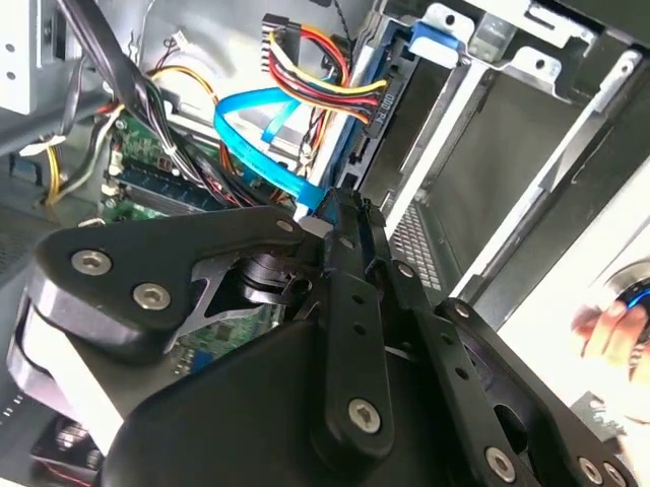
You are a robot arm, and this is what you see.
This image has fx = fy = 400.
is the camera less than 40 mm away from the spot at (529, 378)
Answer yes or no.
no
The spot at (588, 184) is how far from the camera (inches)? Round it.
I'd estimate 6 in.
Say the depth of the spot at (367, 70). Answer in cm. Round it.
Maybe 15 cm.
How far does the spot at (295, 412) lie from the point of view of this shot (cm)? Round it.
It's roughly 7 cm from the lens.
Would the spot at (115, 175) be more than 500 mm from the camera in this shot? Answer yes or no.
no
